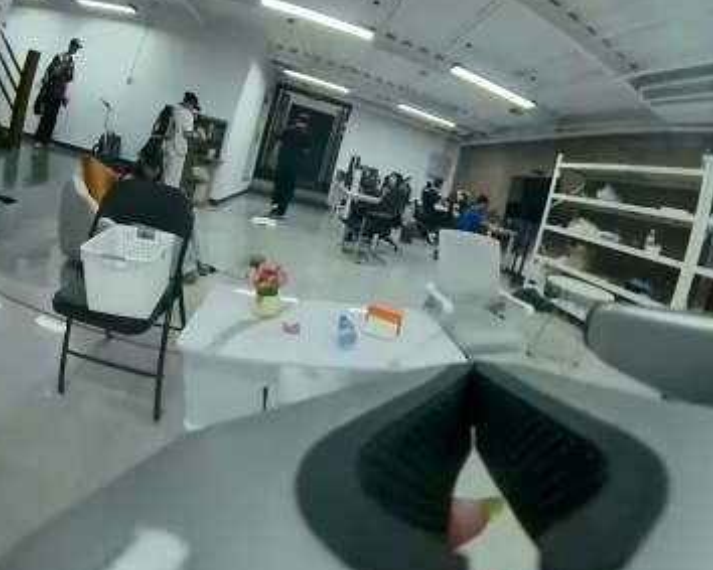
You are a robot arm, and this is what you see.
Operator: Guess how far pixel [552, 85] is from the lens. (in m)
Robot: Estimated at 2.743 m.
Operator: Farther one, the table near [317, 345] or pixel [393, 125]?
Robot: It's pixel [393, 125].
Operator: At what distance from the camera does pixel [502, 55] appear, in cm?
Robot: Depth: 255.0 cm.
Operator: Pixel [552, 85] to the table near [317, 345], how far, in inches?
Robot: Just about 159.6 in.
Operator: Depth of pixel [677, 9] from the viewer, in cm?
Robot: 72.5 cm.
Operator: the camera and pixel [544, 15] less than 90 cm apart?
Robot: No
